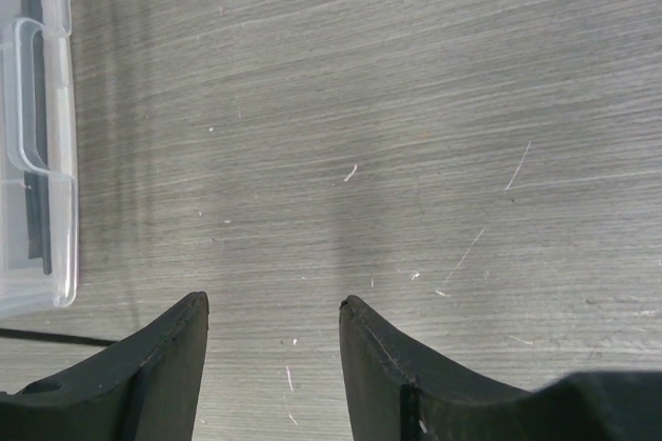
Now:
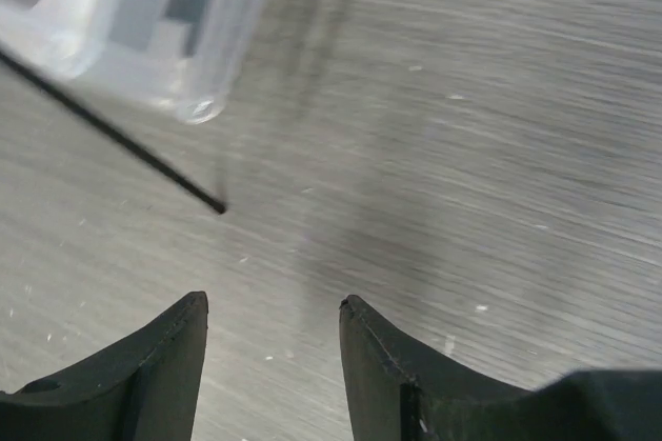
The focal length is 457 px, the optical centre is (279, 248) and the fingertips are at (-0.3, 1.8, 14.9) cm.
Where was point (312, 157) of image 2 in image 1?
[165, 287]
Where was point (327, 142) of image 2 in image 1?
[171, 275]
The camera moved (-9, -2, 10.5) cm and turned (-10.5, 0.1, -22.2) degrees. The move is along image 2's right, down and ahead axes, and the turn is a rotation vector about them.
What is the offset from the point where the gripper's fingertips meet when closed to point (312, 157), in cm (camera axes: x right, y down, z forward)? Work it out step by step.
Match in image 1: (165, 287)
Lens distortion: small
Without the rotation = (165, 287) rotated by (10.5, -0.1, 22.2) degrees = (173, 158)
Shift in x = 173 − 312 = -139 px
Pixels from centre = 173 − 279 = -106 px
Depth = (focal length × move right − pixels from centre × move ahead) ÷ shift = (457 × (-9) − (-106) × 10.5) ÷ (-139) = (-4113 − (-1113)) ÷ (-139) = -3000 ÷ (-139) = 21.6 cm
Right of the camera = (x − centre x) × depth ÷ focal length = (312 − 279) × 21.6 ÷ 457 = 1.6 cm
Down from the camera = (y − centre y) × depth ÷ focal length = (157 − 248) × 21.6 ÷ 457 = -4.3 cm
Offset = (right, down, depth) − fingertips = (1.6, -4.3, 21.6) − (-0.3, 1.8, 14.9) = (1.9, -6.1, 6.7) cm
If I closed now, would that point be between the fingertips? no
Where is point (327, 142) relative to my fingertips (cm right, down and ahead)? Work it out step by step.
Match in image 1: (171, 275)
Lens distortion: small
Without the rotation = (171, 275) rotated by (10.5, -0.1, 22.2) degrees = (183, 149)
Shift in x = 183 − 327 = -144 px
Pixels from centre = 183 − 279 = -96 px
Depth = (focal length × move right − pixels from centre × move ahead) ÷ shift = (457 × (-9) − (-96) × 10.5) ÷ (-144) = (-4113 − (-1008)) ÷ (-144) = -3105 ÷ (-144) = 21.6 cm
Right of the camera = (x − centre x) × depth ÷ focal length = (327 − 279) × 21.6 ÷ 457 = 2.3 cm
Down from the camera = (y − centre y) × depth ÷ focal length = (142 − 248) × 21.6 ÷ 457 = -5.0 cm
Offset = (right, down, depth) − fingertips = (2.3, -5.0, 21.6) − (-0.3, 1.8, 14.9) = (2.6, -6.8, 6.7) cm
If I closed now, would that point be between the fingertips? no
